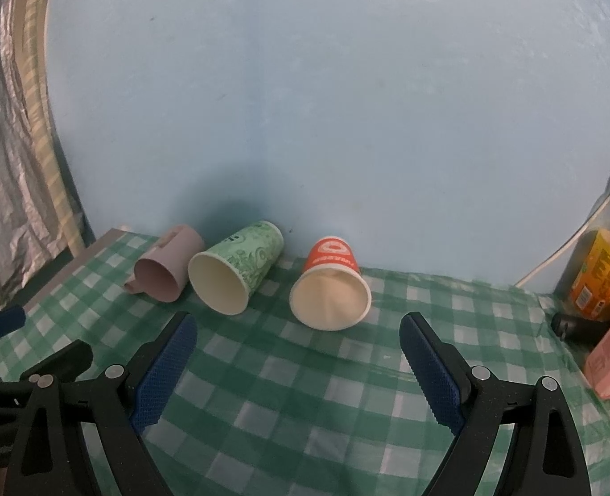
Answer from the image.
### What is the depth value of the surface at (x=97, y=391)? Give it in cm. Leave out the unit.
5.5

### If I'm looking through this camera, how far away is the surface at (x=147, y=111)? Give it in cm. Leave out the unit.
34.6

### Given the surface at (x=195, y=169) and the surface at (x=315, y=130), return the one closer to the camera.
surface at (x=315, y=130)

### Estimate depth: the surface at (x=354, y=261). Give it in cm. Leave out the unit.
32.4

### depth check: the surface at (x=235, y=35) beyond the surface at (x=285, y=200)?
no

